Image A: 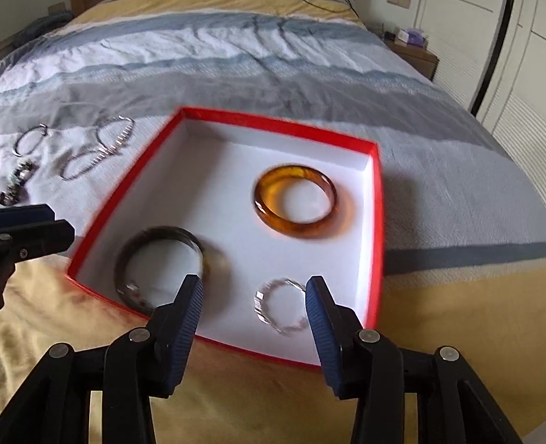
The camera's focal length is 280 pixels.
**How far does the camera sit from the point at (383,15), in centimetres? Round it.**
136 cm

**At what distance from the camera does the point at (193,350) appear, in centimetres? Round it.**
16 cm

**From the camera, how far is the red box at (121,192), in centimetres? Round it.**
20 cm

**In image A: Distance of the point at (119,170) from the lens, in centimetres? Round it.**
26 cm

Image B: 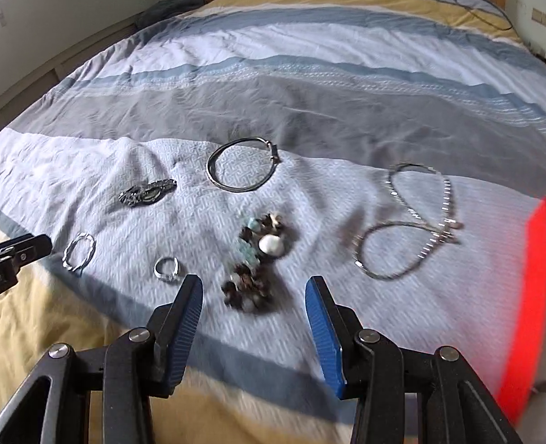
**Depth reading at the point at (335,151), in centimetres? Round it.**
25 cm

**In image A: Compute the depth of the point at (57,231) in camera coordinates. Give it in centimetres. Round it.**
12 cm

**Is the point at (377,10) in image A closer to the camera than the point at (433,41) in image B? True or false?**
False

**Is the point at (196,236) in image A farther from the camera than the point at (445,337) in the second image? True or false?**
True

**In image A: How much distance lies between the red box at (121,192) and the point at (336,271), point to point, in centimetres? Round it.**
18 cm

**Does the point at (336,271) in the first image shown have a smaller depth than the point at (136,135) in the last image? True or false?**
True

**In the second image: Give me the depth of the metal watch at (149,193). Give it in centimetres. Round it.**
25 cm

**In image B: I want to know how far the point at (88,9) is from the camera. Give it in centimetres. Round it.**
101 cm

